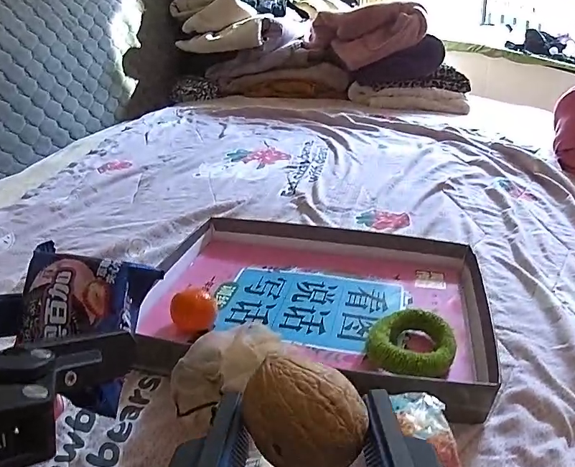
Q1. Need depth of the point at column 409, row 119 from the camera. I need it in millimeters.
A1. 1167 millimeters

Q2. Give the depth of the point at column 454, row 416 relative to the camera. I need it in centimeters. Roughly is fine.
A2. 27 centimeters

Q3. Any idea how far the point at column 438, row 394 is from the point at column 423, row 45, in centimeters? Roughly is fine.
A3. 123 centimeters

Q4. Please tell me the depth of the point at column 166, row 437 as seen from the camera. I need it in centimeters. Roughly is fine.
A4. 26 centimeters

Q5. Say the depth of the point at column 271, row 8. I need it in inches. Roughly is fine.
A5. 57 inches

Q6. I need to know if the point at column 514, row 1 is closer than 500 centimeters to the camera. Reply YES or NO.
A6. YES

